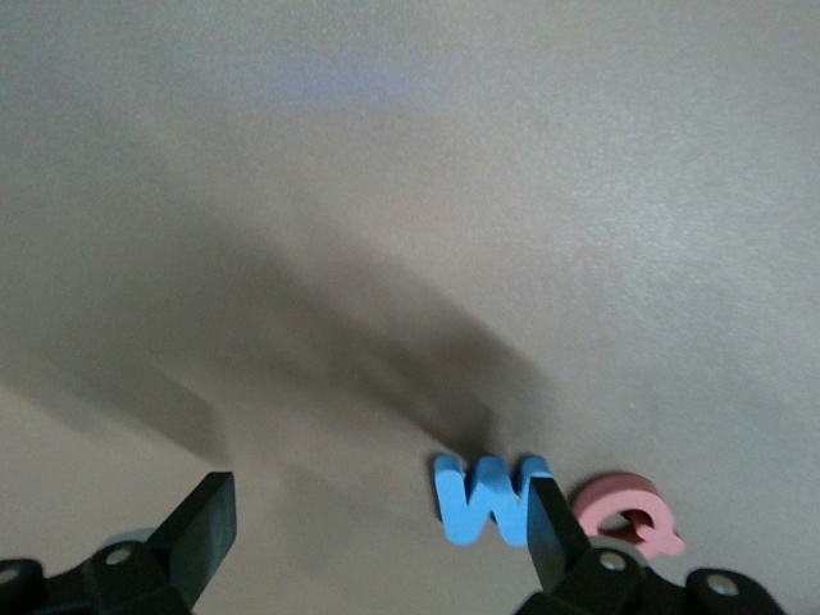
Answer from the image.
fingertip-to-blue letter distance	1.1 inches.
